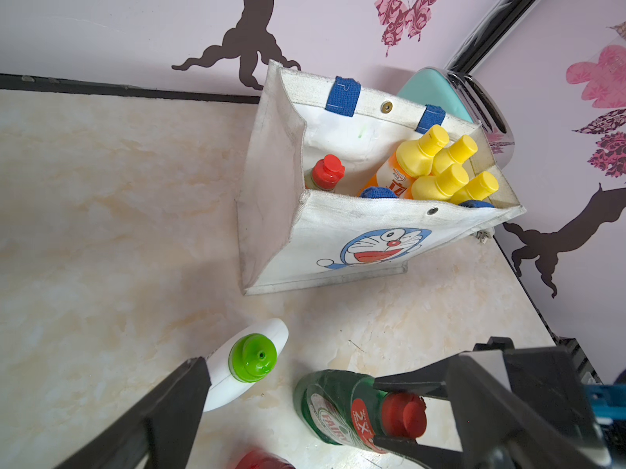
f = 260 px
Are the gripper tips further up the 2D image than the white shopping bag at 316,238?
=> No.
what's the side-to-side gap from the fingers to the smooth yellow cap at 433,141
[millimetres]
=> 133 millimeters right.
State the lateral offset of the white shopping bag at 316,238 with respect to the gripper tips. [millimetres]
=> 9 millimeters left.
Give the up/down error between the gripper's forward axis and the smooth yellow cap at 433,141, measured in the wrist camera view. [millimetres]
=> 29 millimeters up.
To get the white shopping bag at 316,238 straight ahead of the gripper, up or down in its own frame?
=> Down.
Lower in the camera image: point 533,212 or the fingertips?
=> The fingertips.
